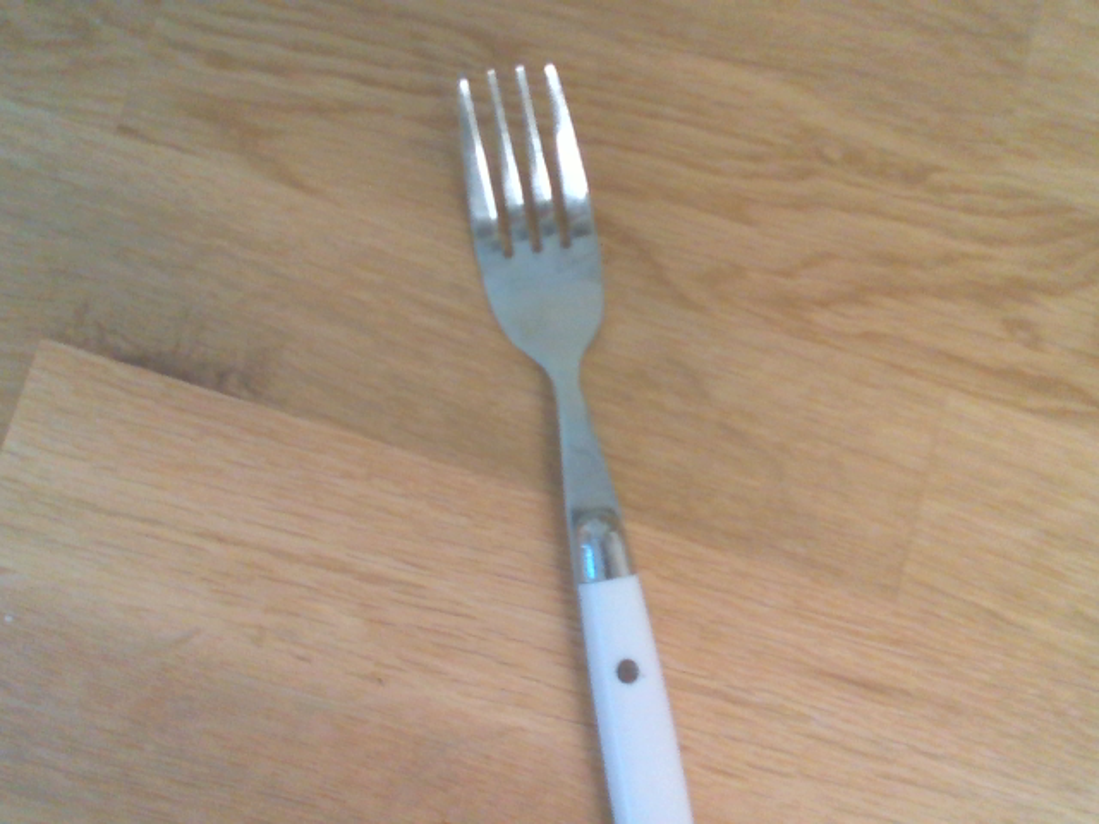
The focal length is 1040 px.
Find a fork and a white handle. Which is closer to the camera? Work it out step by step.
Fork: pixel (540, 265), depth ≈ 23.7 cm
White handle: pixel (643, 764), depth ≈ 20.8 cm
Depths: 20.8 < 23.7
Closer: white handle
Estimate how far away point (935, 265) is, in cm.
24.0
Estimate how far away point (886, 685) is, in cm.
22.8
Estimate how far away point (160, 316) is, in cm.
23.5
